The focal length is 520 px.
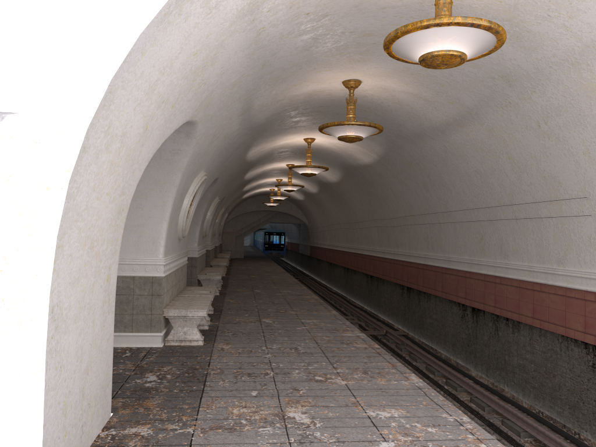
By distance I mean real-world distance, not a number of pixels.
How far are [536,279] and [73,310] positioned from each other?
685 cm

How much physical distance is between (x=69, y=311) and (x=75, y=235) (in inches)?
19.0

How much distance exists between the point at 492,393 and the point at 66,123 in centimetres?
777

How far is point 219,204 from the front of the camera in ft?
60.9

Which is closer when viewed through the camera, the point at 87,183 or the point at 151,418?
the point at 87,183

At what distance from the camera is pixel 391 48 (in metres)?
4.47

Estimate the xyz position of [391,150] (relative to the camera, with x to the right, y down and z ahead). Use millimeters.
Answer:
(2082, -1618, 11434)

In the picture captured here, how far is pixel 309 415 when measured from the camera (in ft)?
15.1

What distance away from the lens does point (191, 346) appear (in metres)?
7.22

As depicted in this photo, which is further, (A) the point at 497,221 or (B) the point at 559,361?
(A) the point at 497,221

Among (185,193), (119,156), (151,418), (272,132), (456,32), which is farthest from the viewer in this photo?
(272,132)

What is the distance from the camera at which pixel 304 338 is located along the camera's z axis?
26.2 feet

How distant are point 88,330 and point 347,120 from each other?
5.42 metres

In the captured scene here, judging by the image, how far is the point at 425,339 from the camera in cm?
1278

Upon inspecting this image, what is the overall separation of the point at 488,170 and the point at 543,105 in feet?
7.68

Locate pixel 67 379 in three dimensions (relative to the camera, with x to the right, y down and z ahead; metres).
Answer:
(-1.45, 0.98, 3.25)

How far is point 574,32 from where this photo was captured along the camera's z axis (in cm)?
499

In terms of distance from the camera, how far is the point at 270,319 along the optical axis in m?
9.67

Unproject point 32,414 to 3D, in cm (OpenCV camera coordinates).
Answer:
(-227, 163, 441)

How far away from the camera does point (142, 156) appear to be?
4413 millimetres

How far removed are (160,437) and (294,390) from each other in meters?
1.65

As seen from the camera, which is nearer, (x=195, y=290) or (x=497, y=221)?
(x=497, y=221)

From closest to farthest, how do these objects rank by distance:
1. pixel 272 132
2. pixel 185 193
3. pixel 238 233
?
1. pixel 185 193
2. pixel 272 132
3. pixel 238 233
